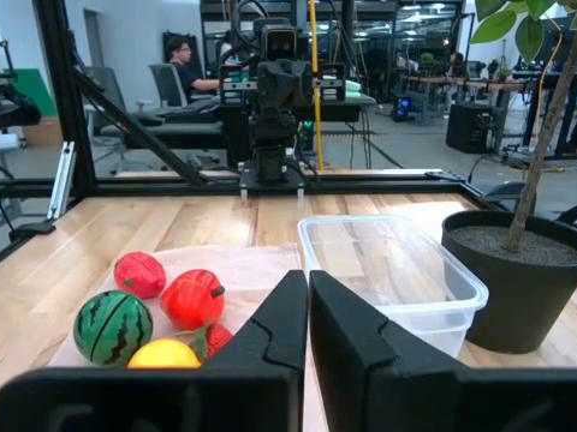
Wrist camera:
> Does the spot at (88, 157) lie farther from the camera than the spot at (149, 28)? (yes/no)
no
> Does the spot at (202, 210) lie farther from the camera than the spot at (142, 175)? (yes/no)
no
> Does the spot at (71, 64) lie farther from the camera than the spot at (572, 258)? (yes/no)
yes
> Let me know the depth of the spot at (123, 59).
roughly 4.564 m
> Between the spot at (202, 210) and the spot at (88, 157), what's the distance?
roughly 0.251 m
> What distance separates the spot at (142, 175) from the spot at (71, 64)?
roughly 0.246 m
